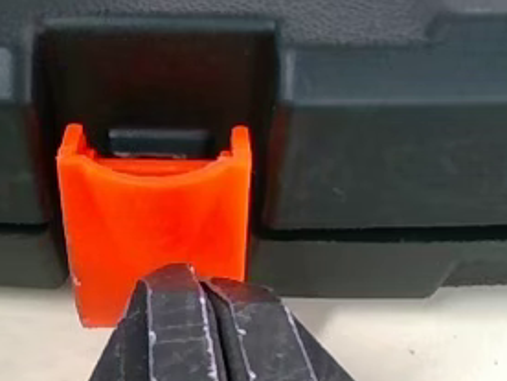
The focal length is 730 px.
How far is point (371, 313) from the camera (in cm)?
13.4
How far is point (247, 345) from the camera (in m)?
0.074
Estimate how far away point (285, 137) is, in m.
0.099
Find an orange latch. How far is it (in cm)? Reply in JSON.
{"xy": [138, 216], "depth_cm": 10.2}
